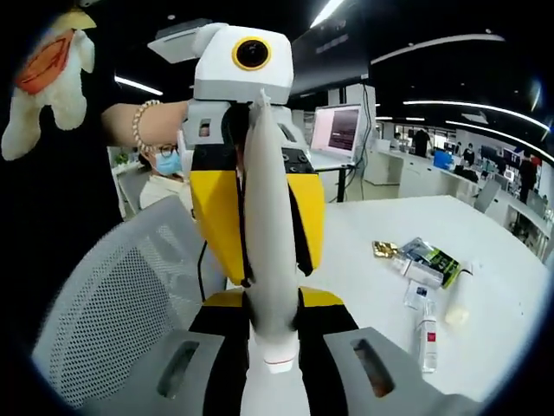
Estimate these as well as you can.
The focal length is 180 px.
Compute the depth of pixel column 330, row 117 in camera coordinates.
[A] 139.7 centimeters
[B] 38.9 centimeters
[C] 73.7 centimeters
[C] 73.7 centimeters
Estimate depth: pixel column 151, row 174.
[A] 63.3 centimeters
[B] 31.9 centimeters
[A] 63.3 centimeters
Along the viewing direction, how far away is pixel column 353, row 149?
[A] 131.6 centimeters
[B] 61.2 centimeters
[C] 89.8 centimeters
[B] 61.2 centimeters
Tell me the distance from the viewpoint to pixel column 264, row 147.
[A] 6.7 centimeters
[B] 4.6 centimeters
[A] 6.7 centimeters
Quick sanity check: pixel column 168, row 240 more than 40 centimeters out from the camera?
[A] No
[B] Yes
[A] No
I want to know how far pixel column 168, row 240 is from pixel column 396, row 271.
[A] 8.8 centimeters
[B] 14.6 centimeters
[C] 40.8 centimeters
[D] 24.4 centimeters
[C] 40.8 centimeters
